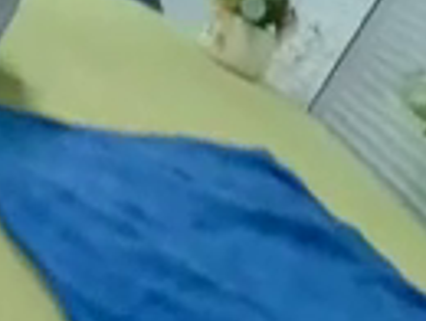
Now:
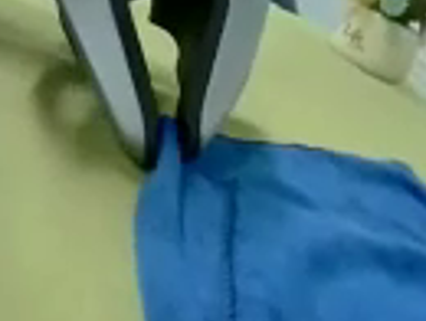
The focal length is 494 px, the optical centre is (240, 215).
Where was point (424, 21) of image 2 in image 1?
[279, 24]
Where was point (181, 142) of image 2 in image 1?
moved
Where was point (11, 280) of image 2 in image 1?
out of view
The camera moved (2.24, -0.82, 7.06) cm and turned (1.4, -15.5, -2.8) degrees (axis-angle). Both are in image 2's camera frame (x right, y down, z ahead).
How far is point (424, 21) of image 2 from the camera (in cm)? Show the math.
In image 1: (279, 24)
Lens distortion: too large to triangulate
Estimated depth ≈ 61.9 cm
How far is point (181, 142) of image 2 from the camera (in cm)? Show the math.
In image 1: it moved, so can't triangulate
Estimated depth ≈ 21.5 cm
